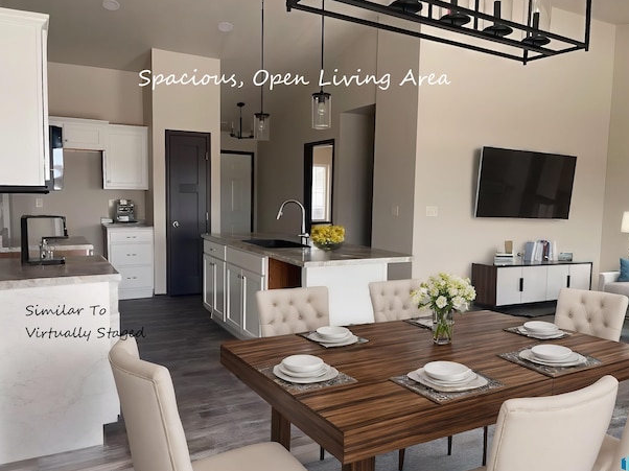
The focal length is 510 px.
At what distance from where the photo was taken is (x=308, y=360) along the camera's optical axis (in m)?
1.76

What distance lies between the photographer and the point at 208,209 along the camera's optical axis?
6.86 metres

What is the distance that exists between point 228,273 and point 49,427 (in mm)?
2280

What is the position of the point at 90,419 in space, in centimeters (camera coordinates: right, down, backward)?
(-118, 96, -265)

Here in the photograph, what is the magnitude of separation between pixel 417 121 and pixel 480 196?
3.93 ft

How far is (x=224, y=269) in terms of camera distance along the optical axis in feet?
15.7

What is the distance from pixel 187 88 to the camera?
656 cm

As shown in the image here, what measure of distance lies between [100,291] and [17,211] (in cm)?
476

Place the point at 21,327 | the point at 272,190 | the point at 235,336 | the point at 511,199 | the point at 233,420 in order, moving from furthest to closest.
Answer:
the point at 272,190, the point at 511,199, the point at 235,336, the point at 233,420, the point at 21,327

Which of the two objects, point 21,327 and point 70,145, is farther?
point 70,145

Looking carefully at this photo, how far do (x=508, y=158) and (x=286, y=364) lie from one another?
5171 mm

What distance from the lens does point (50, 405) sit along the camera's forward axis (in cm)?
256

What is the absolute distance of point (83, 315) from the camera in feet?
8.53

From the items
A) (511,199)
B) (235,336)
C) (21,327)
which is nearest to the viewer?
(21,327)

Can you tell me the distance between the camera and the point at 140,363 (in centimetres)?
134

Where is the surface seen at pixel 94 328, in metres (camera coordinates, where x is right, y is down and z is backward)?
(-1.15, 0.48, -2.63)

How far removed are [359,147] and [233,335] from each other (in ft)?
12.1

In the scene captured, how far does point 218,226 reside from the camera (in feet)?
22.8

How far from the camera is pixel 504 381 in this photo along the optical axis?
1.69 metres

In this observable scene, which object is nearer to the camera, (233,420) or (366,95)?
(233,420)

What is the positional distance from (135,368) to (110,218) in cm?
614

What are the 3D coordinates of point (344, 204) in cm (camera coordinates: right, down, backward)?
(43, -45, -728)

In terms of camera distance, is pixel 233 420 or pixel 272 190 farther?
pixel 272 190
